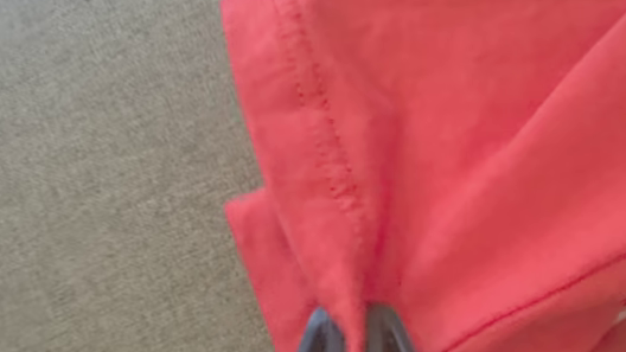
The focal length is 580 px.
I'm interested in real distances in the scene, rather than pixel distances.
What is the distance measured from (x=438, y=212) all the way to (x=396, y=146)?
1.7cm

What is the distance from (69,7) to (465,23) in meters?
0.11

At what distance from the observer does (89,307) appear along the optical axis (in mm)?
141

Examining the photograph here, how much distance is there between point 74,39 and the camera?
166mm

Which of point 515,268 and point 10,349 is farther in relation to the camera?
point 10,349

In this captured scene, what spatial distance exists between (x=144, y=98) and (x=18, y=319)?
63 millimetres

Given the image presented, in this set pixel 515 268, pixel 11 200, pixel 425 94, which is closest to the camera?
pixel 515 268

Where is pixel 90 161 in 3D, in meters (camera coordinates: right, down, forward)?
(-0.057, -0.003, 0.152)

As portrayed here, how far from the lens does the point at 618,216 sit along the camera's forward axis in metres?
0.10

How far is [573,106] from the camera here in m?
0.11

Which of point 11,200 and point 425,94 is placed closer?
point 425,94

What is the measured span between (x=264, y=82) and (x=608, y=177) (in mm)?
71

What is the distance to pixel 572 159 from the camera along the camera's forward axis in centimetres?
10.9

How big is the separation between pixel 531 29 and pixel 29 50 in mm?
133

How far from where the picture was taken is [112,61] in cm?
16.1

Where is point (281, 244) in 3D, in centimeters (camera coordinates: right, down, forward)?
(-0.6, 1.4, 12.0)

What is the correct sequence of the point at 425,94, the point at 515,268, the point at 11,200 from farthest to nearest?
1. the point at 11,200
2. the point at 425,94
3. the point at 515,268

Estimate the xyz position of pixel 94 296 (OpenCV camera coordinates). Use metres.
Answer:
(-0.053, 0.029, 0.141)

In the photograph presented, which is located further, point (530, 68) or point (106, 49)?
point (106, 49)

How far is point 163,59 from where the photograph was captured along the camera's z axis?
0.521ft

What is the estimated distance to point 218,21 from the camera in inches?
6.29

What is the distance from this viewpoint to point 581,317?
0.10 meters

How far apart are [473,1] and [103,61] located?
0.10m
